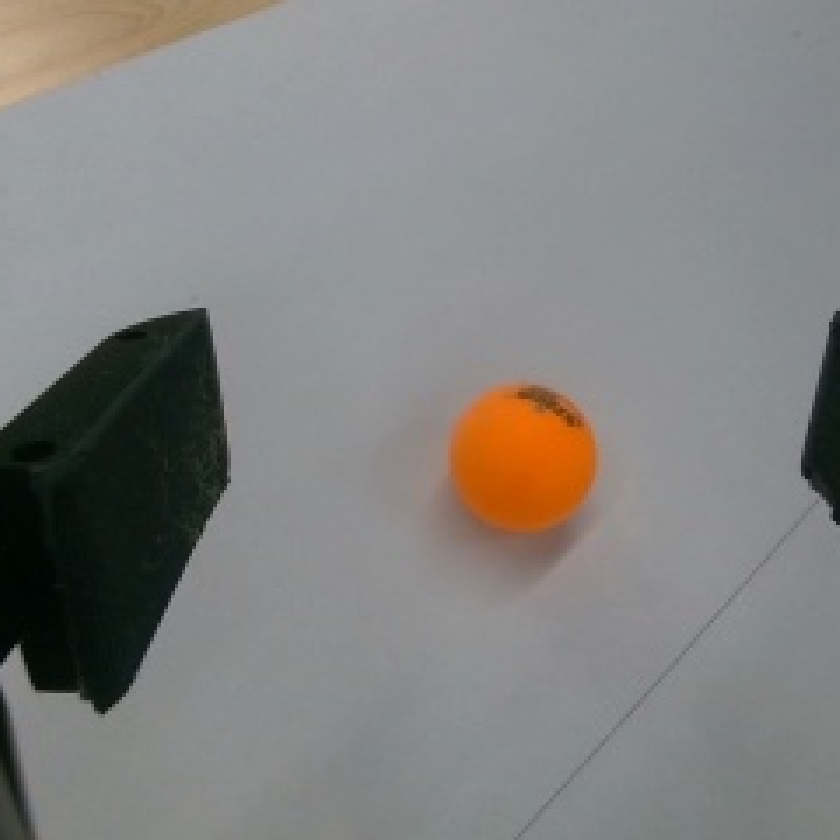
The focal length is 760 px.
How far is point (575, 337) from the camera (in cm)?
25.8
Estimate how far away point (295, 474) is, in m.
0.22
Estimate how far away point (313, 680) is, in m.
0.19
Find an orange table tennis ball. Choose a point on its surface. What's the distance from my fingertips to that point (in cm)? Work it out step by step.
Where the fingertips would meet: pixel (501, 387), depth ≈ 10.8 cm
Orange table tennis ball: pixel (523, 460), depth ≈ 19.2 cm
Ahead = object depth - fingertip depth = 19.2 - 10.8 = 8.4 cm
Right of the fingertips ≈ 0.9 cm
Down from the fingertips ≈ 1.5 cm
Distance = sqrt(ahead^2 + right^2 + down^2) = sqrt(8.4^2 + 0.9^2 + 1.5^2) = 8.6 cm
